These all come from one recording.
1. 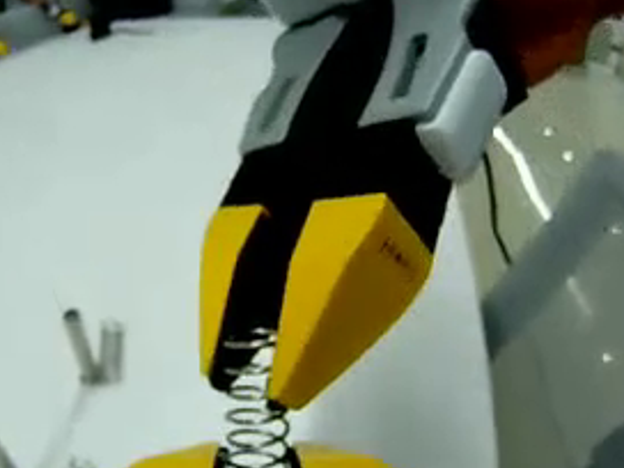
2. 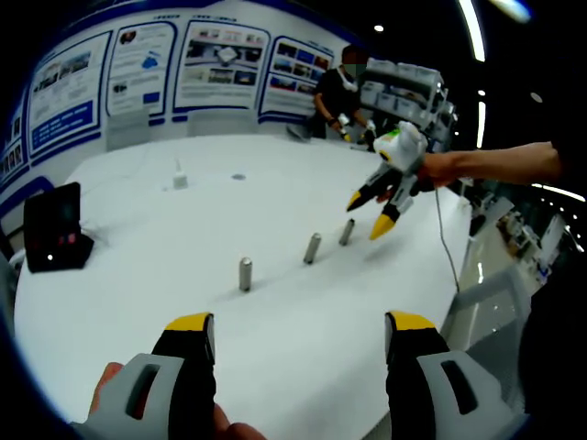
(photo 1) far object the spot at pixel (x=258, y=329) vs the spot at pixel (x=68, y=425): The spot at pixel (x=68, y=425)
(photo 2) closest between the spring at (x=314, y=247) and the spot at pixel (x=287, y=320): The spot at pixel (x=287, y=320)
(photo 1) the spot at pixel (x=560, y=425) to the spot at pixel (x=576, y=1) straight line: 25 cm
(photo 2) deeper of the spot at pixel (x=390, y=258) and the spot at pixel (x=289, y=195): The spot at pixel (x=289, y=195)
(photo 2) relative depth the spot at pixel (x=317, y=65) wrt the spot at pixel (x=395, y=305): 169 cm
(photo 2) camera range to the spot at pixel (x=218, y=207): 39 cm
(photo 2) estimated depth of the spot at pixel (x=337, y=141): 143 cm
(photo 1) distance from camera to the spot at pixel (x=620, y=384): 25 cm
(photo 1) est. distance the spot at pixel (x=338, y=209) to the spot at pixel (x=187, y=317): 27 cm
